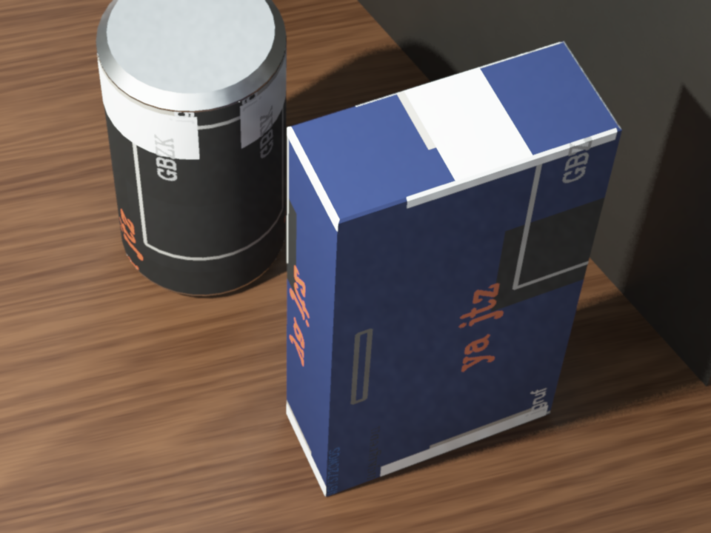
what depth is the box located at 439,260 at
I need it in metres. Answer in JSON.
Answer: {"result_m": 0.539}
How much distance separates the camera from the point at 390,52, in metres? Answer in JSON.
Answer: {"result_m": 0.764}
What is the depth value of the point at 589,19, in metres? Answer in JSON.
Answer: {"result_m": 0.622}
